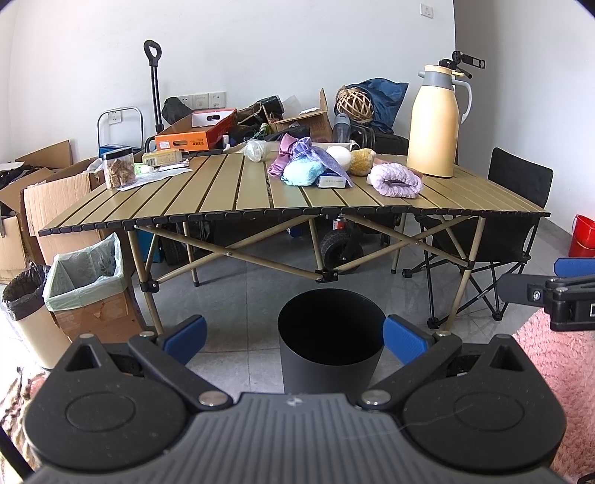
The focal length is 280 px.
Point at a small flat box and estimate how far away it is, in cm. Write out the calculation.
Position in the image: (333, 181)
Edges: (317, 179), (346, 179)
Size in the image = 346 - 317 = 29 px
Physical size ~ 5.6 cm
Distance from the camera = focal length * physical size / size in the image = 280 * 5.6 / 29 = 54.1 cm
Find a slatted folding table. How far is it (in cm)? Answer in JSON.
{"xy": [208, 201], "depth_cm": 45.9}
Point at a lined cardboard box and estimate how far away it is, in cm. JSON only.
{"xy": [89, 287], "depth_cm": 48.4}
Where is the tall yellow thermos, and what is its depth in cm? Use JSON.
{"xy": [433, 121], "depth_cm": 61.0}
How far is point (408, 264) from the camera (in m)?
1.219
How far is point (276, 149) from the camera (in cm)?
92.0
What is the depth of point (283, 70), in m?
1.233
